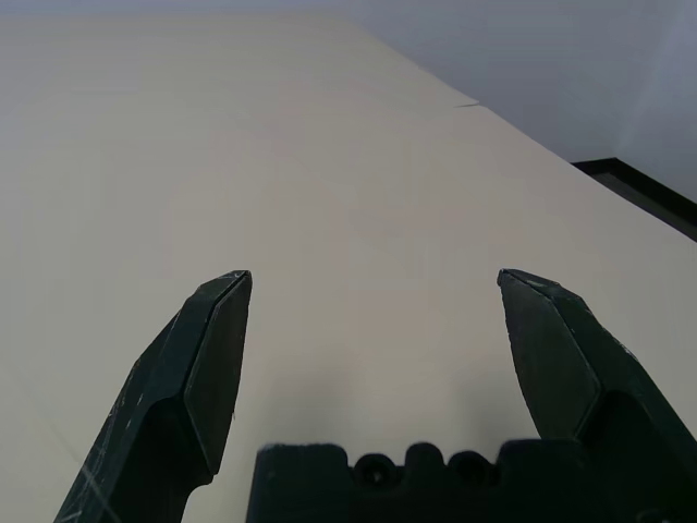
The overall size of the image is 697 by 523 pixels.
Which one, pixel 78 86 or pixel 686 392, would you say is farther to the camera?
pixel 78 86

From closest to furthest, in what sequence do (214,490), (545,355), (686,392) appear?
(545,355) → (214,490) → (686,392)

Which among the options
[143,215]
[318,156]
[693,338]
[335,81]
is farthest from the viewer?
[335,81]

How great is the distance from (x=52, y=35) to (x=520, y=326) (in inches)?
31.58

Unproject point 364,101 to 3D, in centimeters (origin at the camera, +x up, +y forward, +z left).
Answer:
(17.2, 46.2, -2.4)

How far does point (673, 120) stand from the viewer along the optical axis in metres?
1.085

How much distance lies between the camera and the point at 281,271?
0.778 feet

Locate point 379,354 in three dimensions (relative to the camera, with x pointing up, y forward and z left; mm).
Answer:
(-42, 194, -17)

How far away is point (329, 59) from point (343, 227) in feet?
1.329

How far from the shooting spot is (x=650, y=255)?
26.0 cm

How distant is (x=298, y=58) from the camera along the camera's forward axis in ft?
1.928

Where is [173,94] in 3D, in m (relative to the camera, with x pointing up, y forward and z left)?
(0.184, 0.469, 0.185)

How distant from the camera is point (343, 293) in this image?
225mm

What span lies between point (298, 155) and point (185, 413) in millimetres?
301

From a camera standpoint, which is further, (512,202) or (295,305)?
(512,202)

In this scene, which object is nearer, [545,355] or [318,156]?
[545,355]

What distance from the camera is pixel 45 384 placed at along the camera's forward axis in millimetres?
178

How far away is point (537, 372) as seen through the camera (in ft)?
0.318

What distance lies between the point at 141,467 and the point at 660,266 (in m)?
0.289

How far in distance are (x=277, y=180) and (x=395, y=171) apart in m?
0.092

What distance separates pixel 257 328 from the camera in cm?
20.5

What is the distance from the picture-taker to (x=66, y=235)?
25.9 centimetres

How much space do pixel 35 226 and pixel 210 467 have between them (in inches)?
9.94
